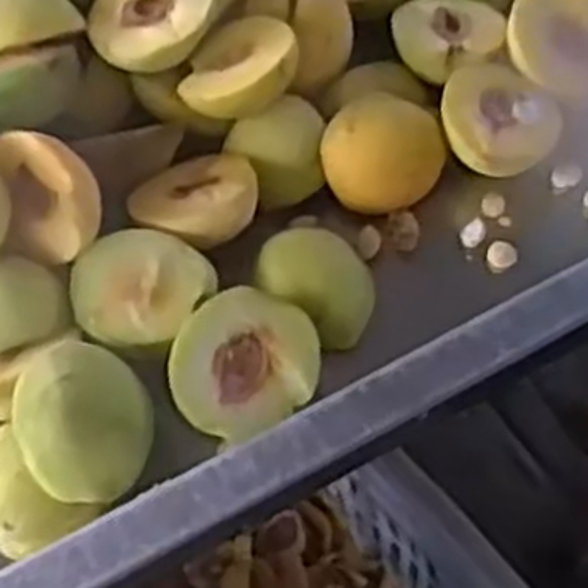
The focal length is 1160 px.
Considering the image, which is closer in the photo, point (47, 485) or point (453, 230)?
point (47, 485)

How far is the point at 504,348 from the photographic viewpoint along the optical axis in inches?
18.42

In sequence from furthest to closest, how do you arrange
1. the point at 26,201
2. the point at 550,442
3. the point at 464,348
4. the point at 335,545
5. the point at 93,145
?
1. the point at 550,442
2. the point at 335,545
3. the point at 93,145
4. the point at 26,201
5. the point at 464,348

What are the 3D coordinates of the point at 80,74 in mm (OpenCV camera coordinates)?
(-104, -108, 584)

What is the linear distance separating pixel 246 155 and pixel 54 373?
16.1 centimetres

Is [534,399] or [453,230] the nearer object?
[453,230]

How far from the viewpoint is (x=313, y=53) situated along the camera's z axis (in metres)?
0.600

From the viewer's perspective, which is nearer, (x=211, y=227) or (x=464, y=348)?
(x=464, y=348)

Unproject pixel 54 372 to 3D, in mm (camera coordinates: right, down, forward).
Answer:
(-97, 32, 484)

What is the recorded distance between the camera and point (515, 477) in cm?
106.3

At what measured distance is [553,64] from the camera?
594 millimetres

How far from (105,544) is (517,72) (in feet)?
1.022

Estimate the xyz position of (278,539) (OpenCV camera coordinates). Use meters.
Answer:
(-0.011, 0.164, 0.778)

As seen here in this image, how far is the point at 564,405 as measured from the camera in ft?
3.463

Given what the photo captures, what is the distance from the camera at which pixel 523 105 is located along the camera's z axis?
0.571 m

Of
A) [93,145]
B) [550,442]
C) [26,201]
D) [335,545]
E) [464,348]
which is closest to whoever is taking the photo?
[464,348]

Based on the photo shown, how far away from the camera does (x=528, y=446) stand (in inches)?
41.87

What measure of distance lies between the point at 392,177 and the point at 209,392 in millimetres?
149

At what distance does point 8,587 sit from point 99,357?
101 millimetres

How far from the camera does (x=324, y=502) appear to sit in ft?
2.682

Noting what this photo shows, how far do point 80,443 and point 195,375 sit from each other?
0.058 metres

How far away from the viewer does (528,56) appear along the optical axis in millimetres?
590

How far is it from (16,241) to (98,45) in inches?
4.36
